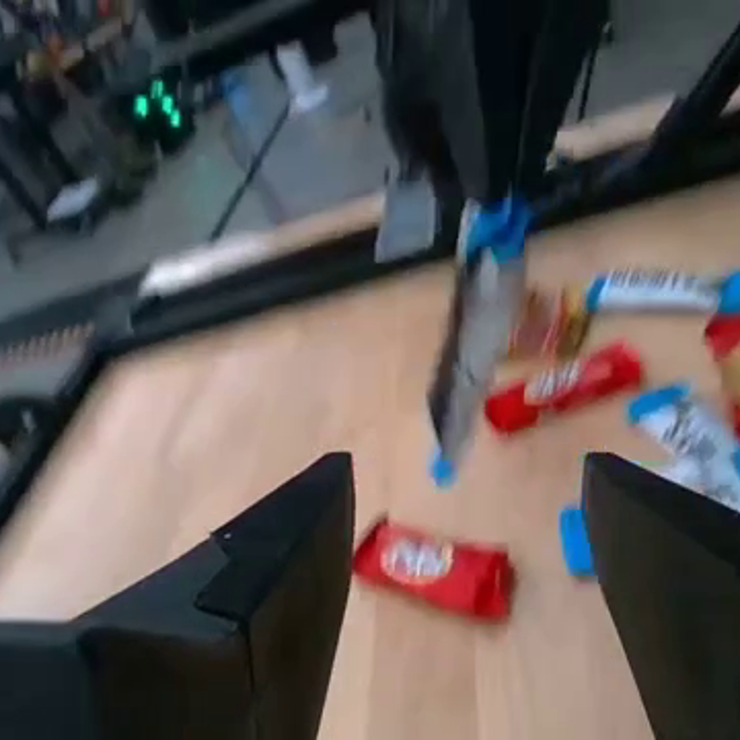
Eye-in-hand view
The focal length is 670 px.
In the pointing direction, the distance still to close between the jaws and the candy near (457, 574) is 155 mm.
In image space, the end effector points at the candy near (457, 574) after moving down.
